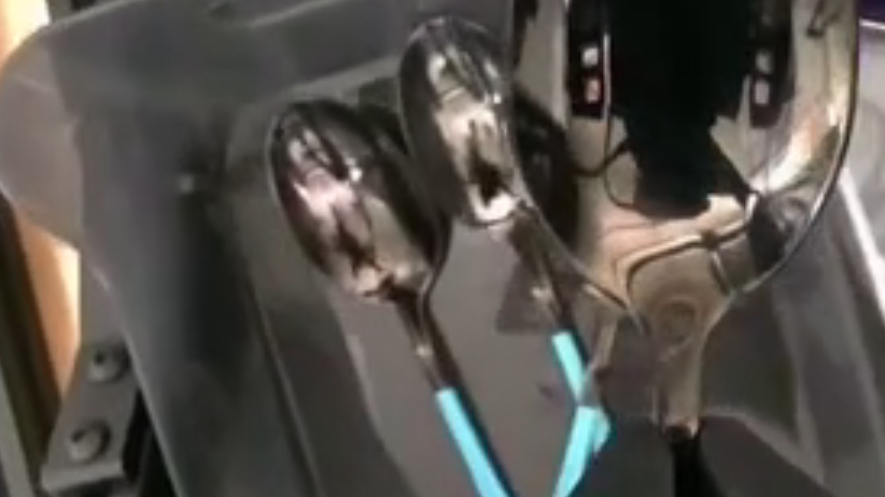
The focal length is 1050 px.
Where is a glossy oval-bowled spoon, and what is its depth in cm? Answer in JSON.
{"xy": [683, 24], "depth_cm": 10.2}
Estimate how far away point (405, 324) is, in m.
0.254
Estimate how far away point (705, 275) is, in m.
0.104
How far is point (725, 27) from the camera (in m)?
0.102
